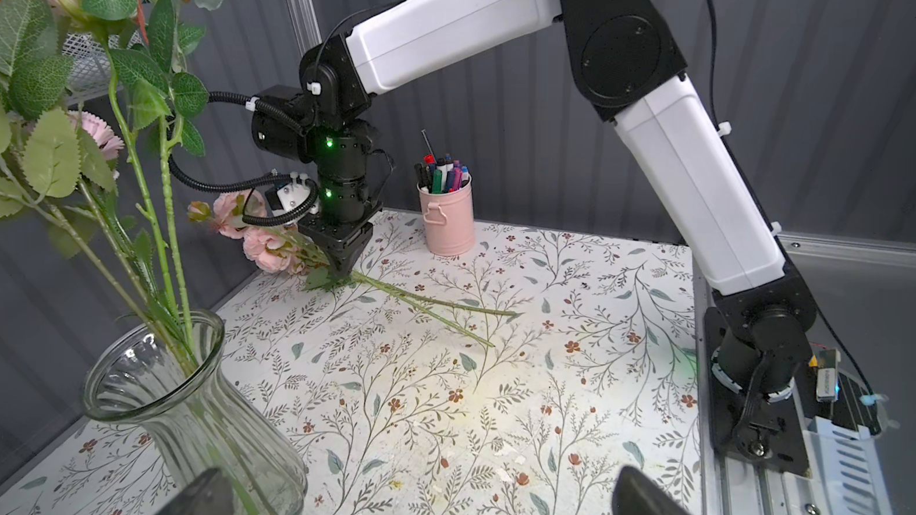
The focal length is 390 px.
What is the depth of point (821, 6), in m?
0.470
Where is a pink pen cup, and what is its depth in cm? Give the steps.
Position in the image: (446, 210)
Opposite edges: (446, 193), (454, 255)
Size in the image = √((454 - 446)² + (255 - 193)²) = 63 px
Physical size ≈ 10.6 cm
Depth = focal length × physical size / size in the image = 390 × 10.6 / 63 = 65.6 cm
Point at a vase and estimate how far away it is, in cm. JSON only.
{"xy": [206, 426], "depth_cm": 29.5}
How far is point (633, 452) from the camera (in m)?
0.392
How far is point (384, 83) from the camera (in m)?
0.357
